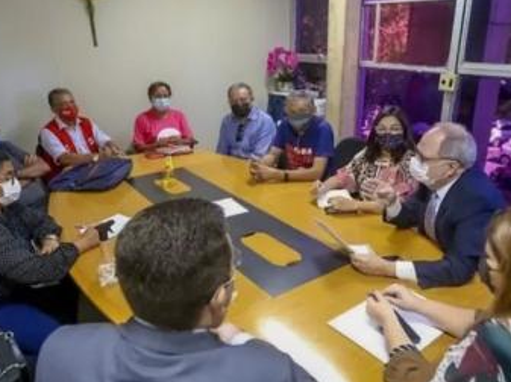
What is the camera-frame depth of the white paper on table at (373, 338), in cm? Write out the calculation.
Opposite edges: (328, 322), (442, 334)
Physical span across the view ≈ 33.3 cm
Span in the image = sqrt((442 - 328)^2 + (334 - 322)^2) = 115 px
Focal length ≈ 400 px
Depth = focal length * physical span / span in the image = 400 * 33.3 / 115 = 115.8 cm
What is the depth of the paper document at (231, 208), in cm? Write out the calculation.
Opposite edges: (213, 202), (249, 211)
Physical span across the view ≈ 18.5 cm
Span in the image = sqrt((249 - 213)^2 + (211 - 202)^2) = 37 px
Depth = focal length * physical span / span in the image = 400 * 18.5 / 37 = 200.0 cm
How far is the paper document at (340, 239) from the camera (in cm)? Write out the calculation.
Opposite edges: (317, 222), (372, 252)
Physical span across the view ≈ 24.0 cm
Span in the image = sqrt((372 - 317)^2 + (252 - 222)^2) = 63 px
Depth = focal length * physical span / span in the image = 400 * 24.0 / 63 = 152.4 cm
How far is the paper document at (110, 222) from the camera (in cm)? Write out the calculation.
Opposite edges: (81, 233), (127, 215)
Physical span across the view ≈ 22.6 cm
Span in the image = sqrt((127 - 81)^2 + (233 - 215)^2) = 49 px
Depth = focal length * physical span / span in the image = 400 * 22.6 / 49 = 184.5 cm
